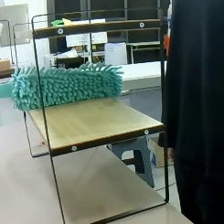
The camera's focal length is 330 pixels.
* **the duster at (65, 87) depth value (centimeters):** 77.4
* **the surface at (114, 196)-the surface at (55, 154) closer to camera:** surface at (55, 154)
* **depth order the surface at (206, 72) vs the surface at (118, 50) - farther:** surface at (118, 50)
